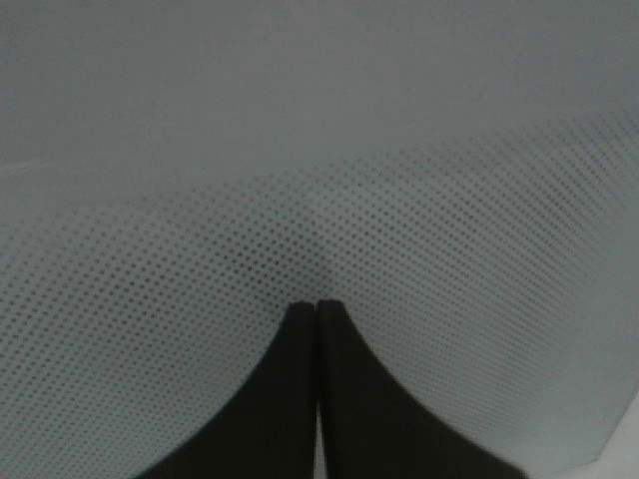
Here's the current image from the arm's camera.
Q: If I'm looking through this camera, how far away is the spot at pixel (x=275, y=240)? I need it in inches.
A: approximately 5.7 in
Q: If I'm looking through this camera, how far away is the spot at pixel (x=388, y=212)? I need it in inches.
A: approximately 5.9 in
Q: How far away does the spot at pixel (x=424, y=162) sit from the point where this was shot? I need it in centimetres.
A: approximately 14.6 cm
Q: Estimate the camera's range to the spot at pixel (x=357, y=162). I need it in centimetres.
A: approximately 14.1 cm
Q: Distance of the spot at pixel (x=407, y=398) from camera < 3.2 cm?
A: no
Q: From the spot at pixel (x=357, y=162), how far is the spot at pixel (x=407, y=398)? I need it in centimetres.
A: approximately 7.7 cm
